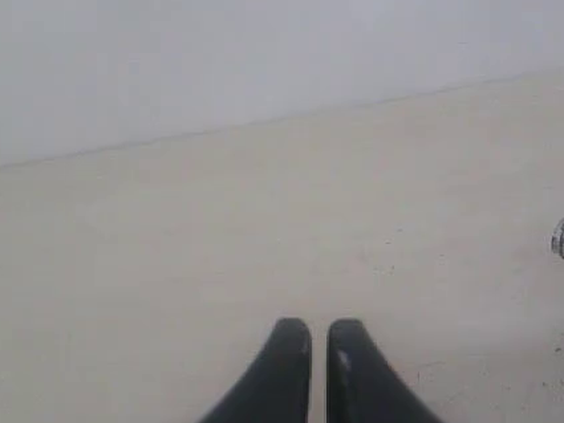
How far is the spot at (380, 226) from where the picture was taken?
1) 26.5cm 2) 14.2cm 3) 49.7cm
3
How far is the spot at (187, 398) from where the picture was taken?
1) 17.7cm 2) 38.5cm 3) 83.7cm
2
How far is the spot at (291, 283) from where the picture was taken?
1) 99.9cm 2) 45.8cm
2
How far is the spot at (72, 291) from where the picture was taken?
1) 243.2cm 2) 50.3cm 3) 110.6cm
2
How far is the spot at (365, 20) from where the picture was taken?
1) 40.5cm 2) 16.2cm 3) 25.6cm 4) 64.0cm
4
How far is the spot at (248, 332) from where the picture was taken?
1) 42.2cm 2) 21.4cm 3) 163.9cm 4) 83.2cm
1
